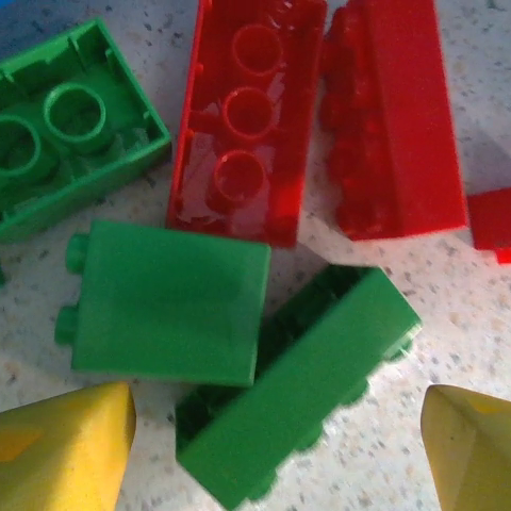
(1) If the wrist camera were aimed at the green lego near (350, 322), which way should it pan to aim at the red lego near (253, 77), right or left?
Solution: Left
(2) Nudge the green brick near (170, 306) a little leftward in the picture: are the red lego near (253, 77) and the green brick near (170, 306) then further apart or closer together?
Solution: Further apart
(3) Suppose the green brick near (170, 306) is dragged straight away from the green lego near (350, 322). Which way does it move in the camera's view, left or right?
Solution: Left
